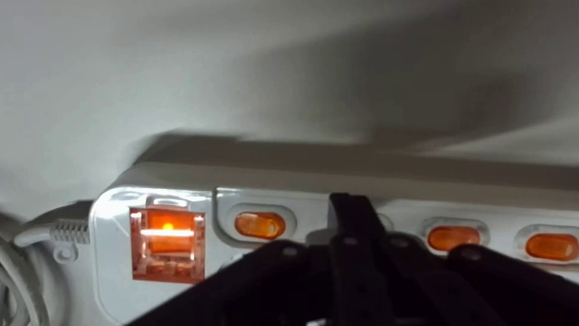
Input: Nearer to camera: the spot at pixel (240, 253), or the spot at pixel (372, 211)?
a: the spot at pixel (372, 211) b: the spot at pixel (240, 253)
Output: a
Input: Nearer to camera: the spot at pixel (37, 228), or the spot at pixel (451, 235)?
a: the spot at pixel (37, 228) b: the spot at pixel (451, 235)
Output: b
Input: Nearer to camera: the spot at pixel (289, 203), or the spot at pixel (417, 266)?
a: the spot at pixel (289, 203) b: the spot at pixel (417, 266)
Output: b
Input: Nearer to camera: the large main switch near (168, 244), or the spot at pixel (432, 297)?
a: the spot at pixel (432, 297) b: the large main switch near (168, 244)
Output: a
